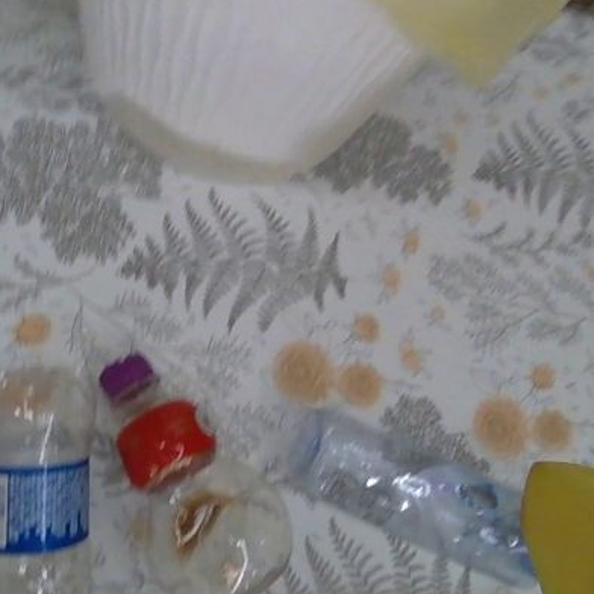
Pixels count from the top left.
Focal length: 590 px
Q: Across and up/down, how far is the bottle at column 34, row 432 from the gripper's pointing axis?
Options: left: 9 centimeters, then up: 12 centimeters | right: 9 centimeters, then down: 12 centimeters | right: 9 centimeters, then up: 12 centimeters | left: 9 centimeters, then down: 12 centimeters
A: left: 9 centimeters, then down: 12 centimeters
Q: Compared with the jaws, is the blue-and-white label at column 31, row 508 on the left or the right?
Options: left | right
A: left
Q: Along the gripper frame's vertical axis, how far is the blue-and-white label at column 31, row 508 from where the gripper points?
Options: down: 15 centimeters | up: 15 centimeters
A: down: 15 centimeters
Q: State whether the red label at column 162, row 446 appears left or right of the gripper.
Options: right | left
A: left
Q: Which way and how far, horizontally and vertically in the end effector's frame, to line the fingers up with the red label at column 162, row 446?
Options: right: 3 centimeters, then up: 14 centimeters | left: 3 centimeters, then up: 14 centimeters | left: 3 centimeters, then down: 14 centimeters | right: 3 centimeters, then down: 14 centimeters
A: left: 3 centimeters, then down: 14 centimeters
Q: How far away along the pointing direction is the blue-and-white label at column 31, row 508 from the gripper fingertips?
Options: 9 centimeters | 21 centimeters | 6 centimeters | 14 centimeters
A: 14 centimeters
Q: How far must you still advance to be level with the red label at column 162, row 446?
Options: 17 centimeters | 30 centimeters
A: 17 centimeters
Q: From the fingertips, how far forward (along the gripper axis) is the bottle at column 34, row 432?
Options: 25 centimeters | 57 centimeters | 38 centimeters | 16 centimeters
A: 16 centimeters
